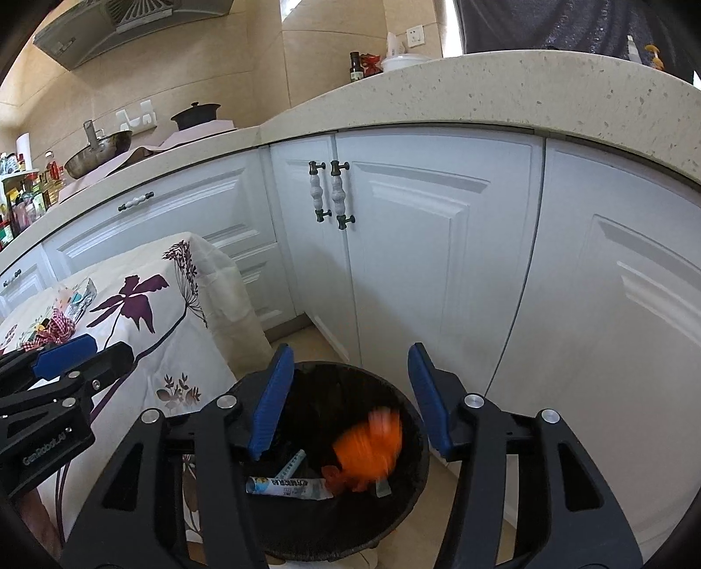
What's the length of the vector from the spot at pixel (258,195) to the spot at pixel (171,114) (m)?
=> 0.744
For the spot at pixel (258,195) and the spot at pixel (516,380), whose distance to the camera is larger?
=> spot at pixel (258,195)
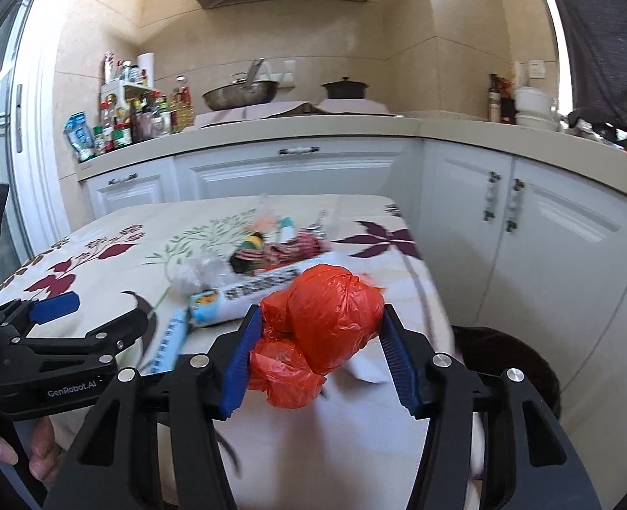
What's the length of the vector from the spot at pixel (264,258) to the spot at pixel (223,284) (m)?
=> 0.057
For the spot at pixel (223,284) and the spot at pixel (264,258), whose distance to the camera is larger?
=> spot at pixel (264,258)
